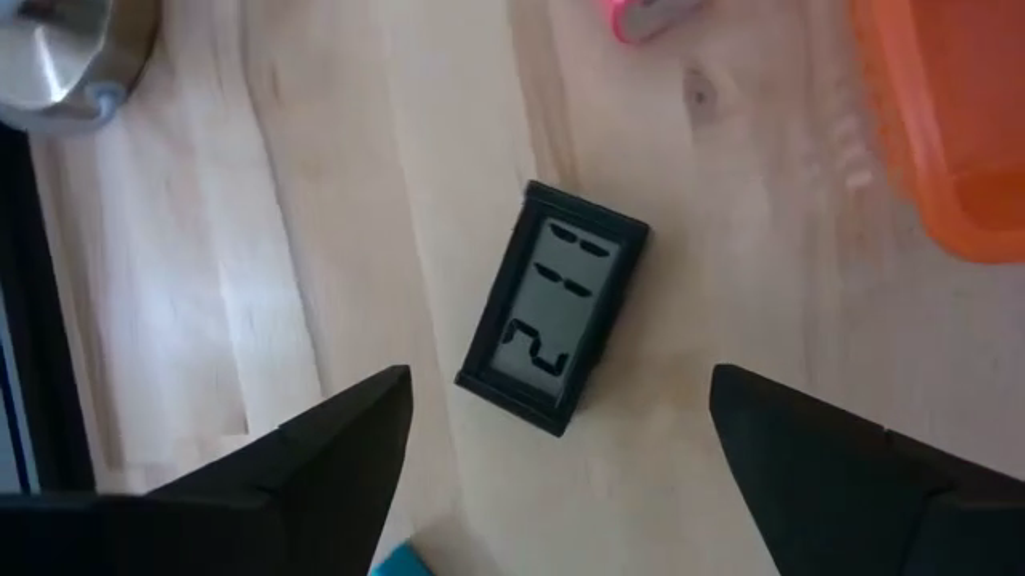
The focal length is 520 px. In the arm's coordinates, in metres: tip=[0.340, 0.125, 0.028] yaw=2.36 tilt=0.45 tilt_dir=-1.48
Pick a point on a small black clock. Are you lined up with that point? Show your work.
Small black clock: at (551, 308)
Spot straight below the gripper: (597, 356)
Offset right in the picture ≈ -0.012 m
Offset up in the picture ≈ 0.013 m
Picture right, in the arm's axes = (cos(yaw), sin(yaw)) = (cos(2.36), sin(2.36)) = (-0.710, 0.704)
Picture up, in the arm's axes = (-sin(yaw), cos(yaw)) = (-0.704, -0.710)
Move = offset right × picture right + offset up × picture up = -0.012 × (-0.710, 0.704) + 0.013 × (-0.704, -0.710) = (-0.001, -0.018) m
Target = tip + move = (0.340, 0.125) + (-0.001, -0.018) = (0.339, 0.107) m
Length of the move = √((-0.001)² + (-0.018)²) = 0.018 m
Lined up (within 0.02 m)? 0.018 < 0.02, so yes
